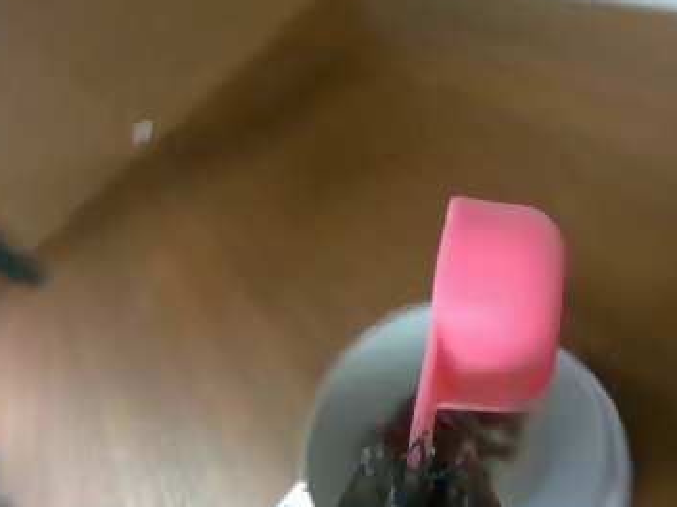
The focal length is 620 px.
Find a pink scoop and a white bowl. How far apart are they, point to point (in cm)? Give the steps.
Pink scoop: pixel (499, 281), depth ~ 11.1 cm
White bowl: pixel (562, 486), depth ~ 27.6 cm
Offset across the image ~ 10.9 cm
Depth offset = 27.6 - 11.1 = 16.5 cm
Distance = sqrt(offset across the image**2 + depth offset**2) = sqrt(10.9**2 + 16.5**2) = 19.8 cm
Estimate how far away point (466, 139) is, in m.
0.55
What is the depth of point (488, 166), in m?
0.51
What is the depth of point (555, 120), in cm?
50.1
